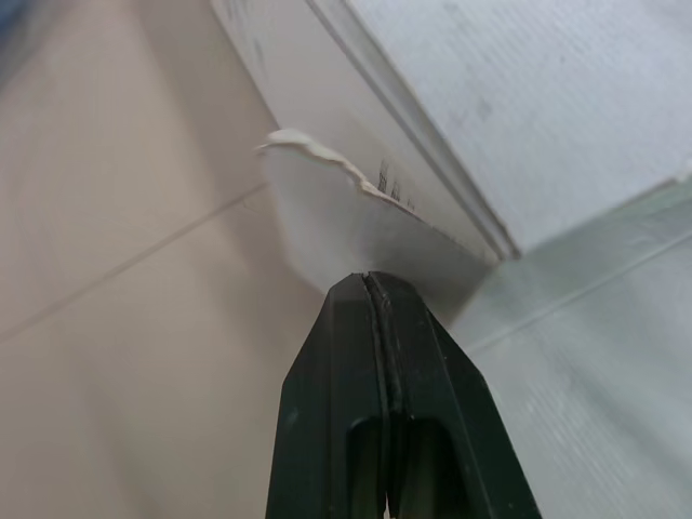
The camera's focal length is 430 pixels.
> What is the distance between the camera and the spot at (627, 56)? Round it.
9 cm.
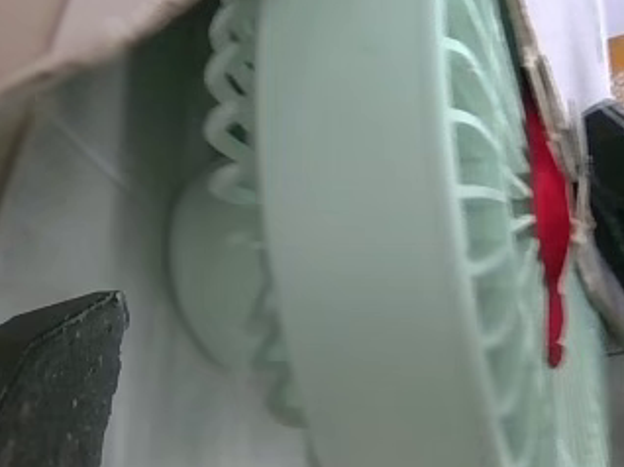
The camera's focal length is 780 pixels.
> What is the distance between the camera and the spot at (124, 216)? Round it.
15 cm.
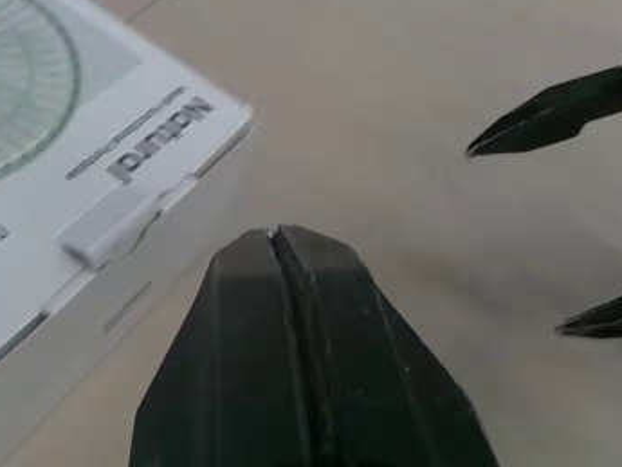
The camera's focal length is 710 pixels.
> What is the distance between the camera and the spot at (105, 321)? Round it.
25 cm.
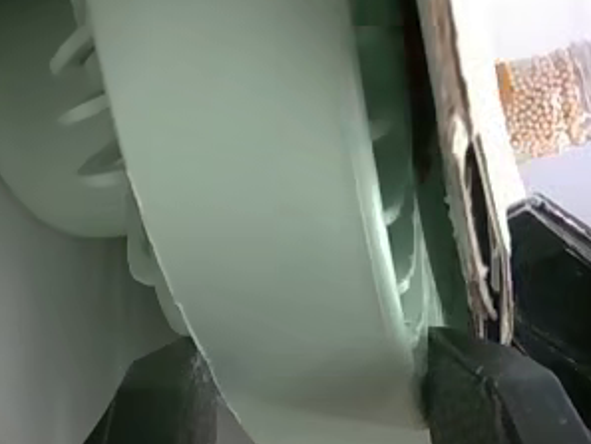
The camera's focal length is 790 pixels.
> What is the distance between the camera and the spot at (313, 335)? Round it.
8 cm.
